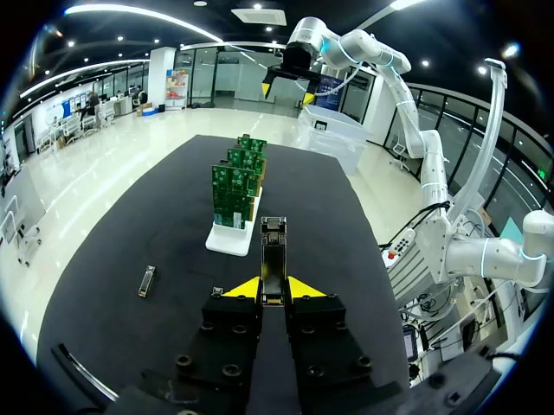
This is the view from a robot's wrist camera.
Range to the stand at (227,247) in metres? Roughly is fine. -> ~0.3 m
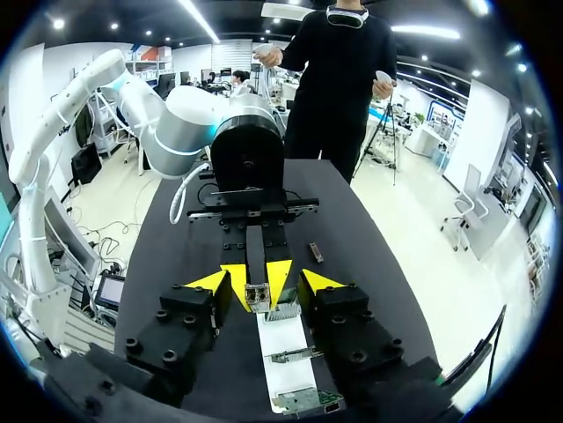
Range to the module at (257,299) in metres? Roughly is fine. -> ~0.1 m
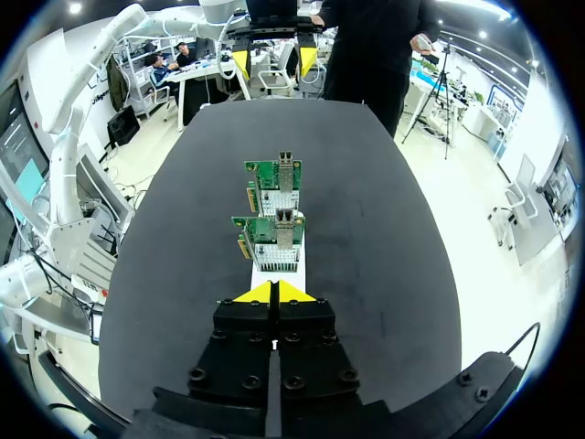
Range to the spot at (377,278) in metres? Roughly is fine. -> ~0.3 m
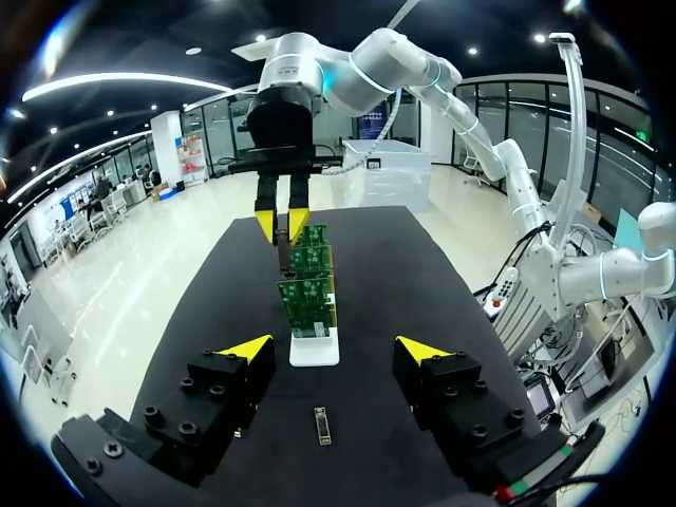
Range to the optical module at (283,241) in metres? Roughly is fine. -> ~0.2 m
